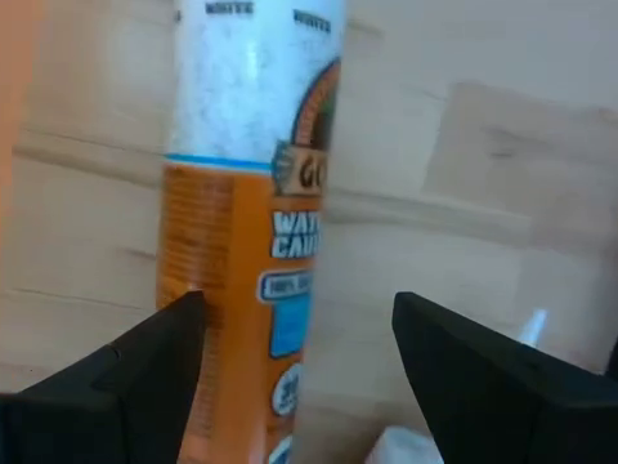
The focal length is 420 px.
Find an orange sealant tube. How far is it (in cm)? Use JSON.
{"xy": [256, 47], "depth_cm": 9.9}
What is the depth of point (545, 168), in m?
0.156
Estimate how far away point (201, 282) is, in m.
0.110
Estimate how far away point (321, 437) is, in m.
0.169
